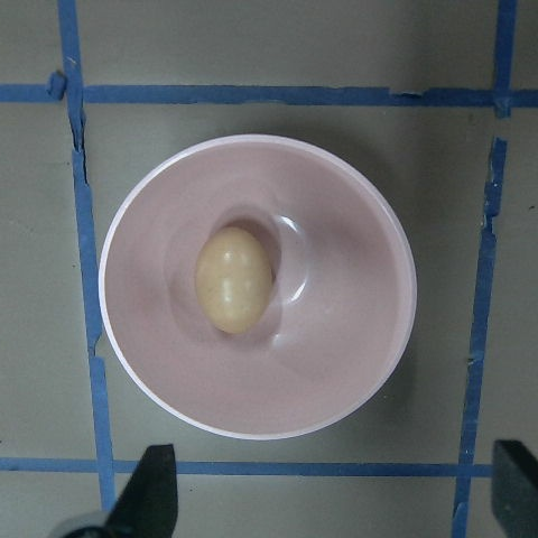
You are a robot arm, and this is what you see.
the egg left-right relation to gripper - left
